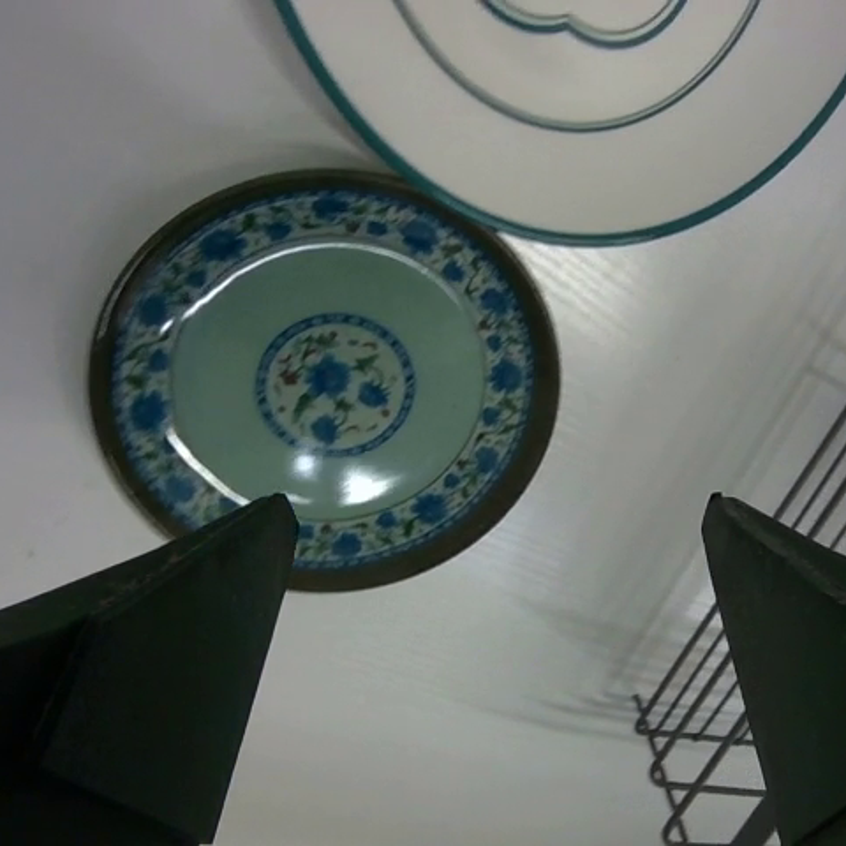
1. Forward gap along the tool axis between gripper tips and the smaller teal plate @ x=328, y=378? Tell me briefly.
84 millimeters forward.
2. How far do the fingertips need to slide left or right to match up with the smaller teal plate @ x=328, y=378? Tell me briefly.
Best guess: 61 millimeters left.
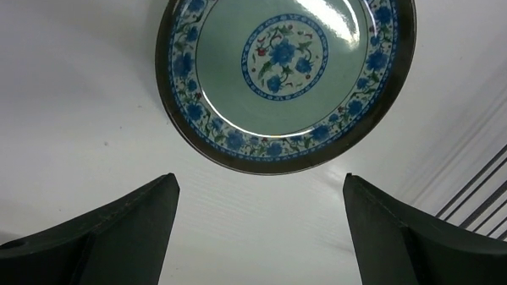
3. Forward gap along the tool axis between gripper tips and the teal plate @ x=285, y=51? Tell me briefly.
83 millimeters forward.
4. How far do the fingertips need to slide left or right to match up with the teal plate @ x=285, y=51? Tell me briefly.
Best guess: 14 millimeters right.
